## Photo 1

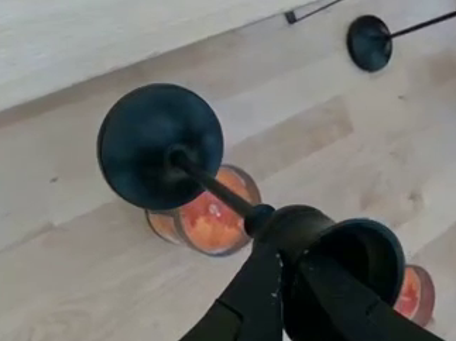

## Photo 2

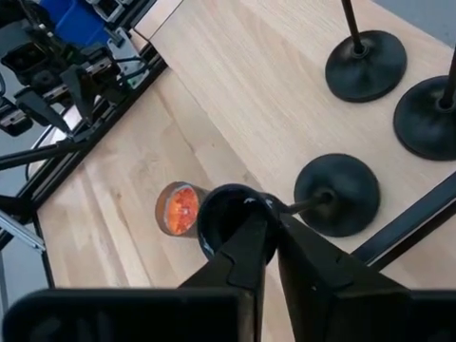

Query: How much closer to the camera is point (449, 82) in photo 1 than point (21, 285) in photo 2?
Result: 154.5 cm
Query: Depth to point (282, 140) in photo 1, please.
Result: 50.8 cm
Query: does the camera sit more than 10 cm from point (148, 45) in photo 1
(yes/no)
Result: yes
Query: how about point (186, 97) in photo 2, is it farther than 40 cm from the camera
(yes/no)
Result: yes
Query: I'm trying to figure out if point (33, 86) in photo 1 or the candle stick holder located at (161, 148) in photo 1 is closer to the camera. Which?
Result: the candle stick holder located at (161, 148) in photo 1
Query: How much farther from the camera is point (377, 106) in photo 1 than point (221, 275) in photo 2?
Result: 51.3 cm
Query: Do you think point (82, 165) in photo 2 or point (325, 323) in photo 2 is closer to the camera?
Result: point (325, 323) in photo 2
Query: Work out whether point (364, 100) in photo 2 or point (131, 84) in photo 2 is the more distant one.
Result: point (131, 84) in photo 2
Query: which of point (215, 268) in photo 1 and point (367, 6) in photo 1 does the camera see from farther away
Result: point (367, 6) in photo 1
